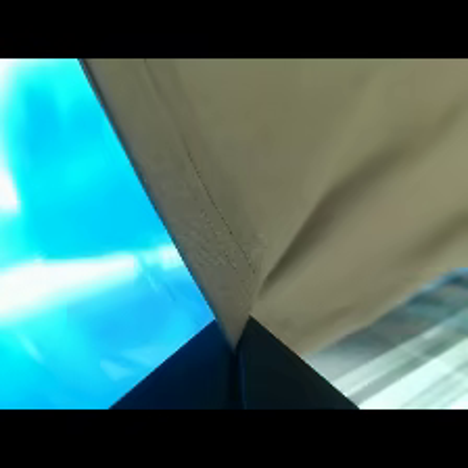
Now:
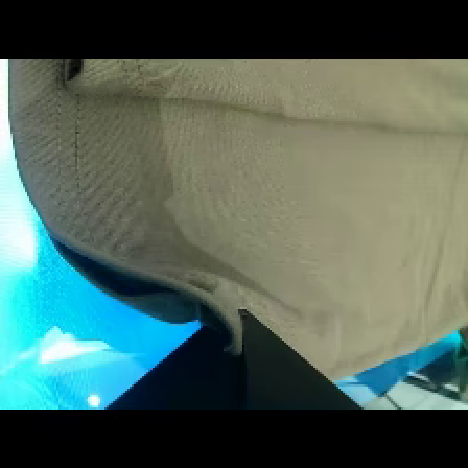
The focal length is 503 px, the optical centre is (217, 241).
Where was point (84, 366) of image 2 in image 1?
[89, 289]
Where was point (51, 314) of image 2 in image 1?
[51, 254]
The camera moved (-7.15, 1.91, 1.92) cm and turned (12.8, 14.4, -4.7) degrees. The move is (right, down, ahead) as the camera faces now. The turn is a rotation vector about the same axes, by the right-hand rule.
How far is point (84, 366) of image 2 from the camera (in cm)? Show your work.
Same point in image 1: (89, 289)
Lens distortion: small
Without the rotation = (89, 289) rotated by (-12.8, -14.4, 4.7) degrees = (-78, 401)
Shift in x = -78 - 84 = -162 px
Pixels from centre = -78 - 217 = -295 px
Depth = (focal length * move right - pixels from centre * move ahead) / shift = (503 * (-7.15) - (-295) * 1.92) / (-162) = (-3596.45 - (-566.4)) / (-162) = -3030.05 / (-162) = 18.7 cm
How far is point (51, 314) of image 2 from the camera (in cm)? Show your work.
Same point in image 1: (51, 254)
Lens distortion: small
Without the rotation = (51, 254) rotated by (-12.8, -14.4, 4.7) degrees = (-120, 357)
Shift in x = -120 - 51 = -171 px
Pixels from centre = -120 - 217 = -337 px
Depth = (focal length * move right - pixels from centre * move ahead) / shift = (503 * (-7.15) - (-337) * 1.92) / (-171) = (-3596.45 - (-647.04)) / (-171) = -2949.41 / (-171) = 17.2 cm
